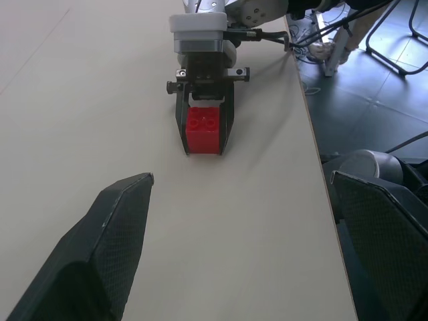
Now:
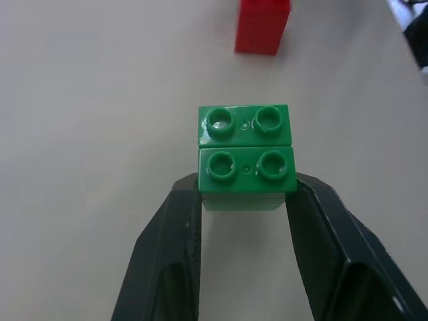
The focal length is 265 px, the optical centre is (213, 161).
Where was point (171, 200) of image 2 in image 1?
on the gripper
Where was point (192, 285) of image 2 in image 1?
on the gripper
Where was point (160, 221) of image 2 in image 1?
on the gripper
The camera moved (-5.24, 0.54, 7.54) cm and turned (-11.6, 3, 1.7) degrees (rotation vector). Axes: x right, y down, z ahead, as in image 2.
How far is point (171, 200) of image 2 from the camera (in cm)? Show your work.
Same point in image 1: it moves with the camera, so can't triangulate
Depth ≈ 7.7 cm
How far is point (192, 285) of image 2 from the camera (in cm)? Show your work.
Same point in image 1: it moves with the camera, so can't triangulate
Depth ≈ 6.4 cm
